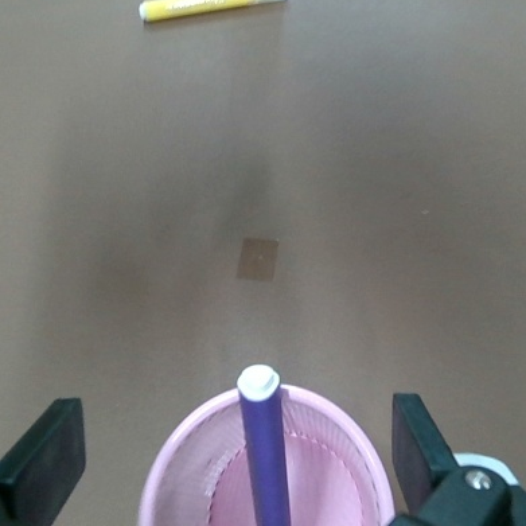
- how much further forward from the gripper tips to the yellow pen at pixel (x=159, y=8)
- 0.338 m
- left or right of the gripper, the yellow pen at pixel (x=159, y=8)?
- left
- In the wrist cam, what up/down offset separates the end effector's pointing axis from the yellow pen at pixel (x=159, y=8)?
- up by 0.219 m
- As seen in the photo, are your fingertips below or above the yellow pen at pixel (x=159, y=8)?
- below
